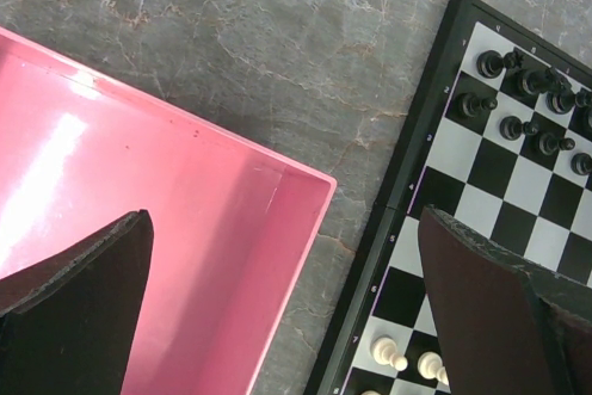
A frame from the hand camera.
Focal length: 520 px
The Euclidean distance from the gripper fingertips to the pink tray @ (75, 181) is one hundred fifty-five millimetres.
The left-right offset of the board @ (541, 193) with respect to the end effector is one hundred seventy millimetres to the right.
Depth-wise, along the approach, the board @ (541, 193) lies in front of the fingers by one hundred nineteen millimetres.
